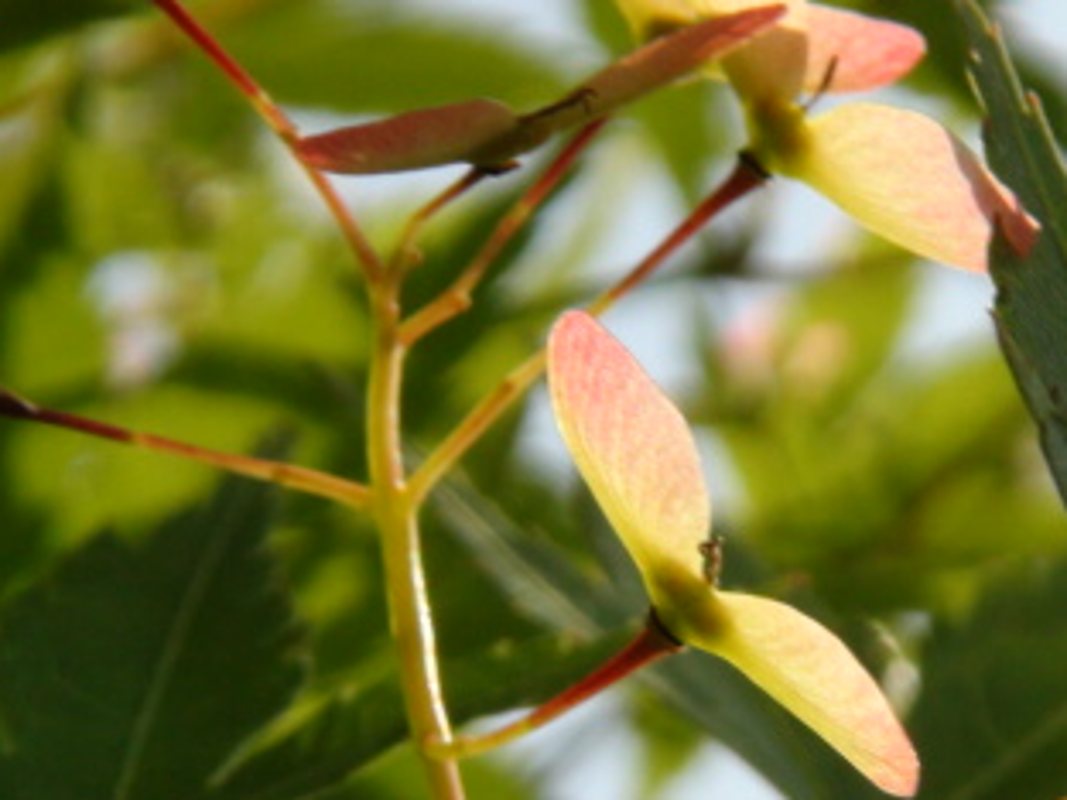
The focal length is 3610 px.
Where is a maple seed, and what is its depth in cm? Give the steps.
Position in the image: (682, 562)
Opposite edges: (548, 343), (901, 794)
Apparent size = √((901 − 548)² + (794 − 343)²) = 573 px
Real size ≈ 2.2 cm
Distance from the camera = focal length × real size / apparent size = 3610 × 2.2 / 573 = 13.9 cm
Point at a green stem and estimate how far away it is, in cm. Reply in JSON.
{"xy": [436, 770], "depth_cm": 14.7}
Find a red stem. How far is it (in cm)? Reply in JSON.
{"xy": [244, 87], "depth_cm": 15.5}
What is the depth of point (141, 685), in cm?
16.6
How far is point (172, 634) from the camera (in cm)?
16.7
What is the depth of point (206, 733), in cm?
16.4
